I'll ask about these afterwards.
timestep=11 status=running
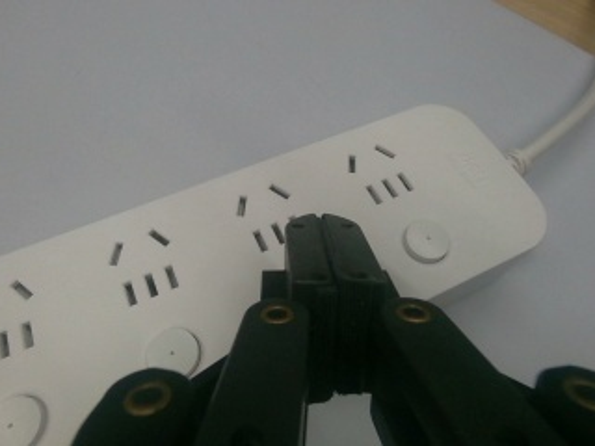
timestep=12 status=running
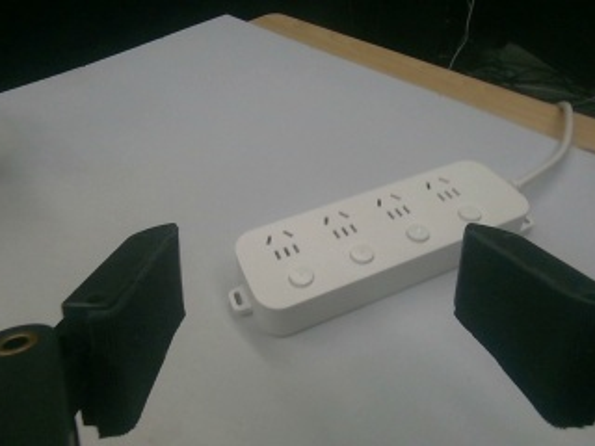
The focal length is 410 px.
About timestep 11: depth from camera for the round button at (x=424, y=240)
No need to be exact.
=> Roughly 132 mm from the viewpoint.
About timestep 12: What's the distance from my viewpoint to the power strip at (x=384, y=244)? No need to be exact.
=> 263 mm.
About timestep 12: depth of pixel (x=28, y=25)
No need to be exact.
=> It's 531 mm away.
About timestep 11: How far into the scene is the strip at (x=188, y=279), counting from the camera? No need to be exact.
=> 120 mm.
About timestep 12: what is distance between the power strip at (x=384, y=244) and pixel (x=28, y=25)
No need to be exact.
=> Just about 578 mm.
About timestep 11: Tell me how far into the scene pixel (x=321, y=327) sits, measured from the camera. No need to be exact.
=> 76 mm or so.
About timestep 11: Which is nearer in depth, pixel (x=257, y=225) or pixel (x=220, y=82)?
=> I'd say pixel (x=257, y=225).
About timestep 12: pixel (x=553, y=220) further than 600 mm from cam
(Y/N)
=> N
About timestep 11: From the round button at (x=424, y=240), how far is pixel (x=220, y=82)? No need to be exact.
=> Roughly 133 mm in a straight line.
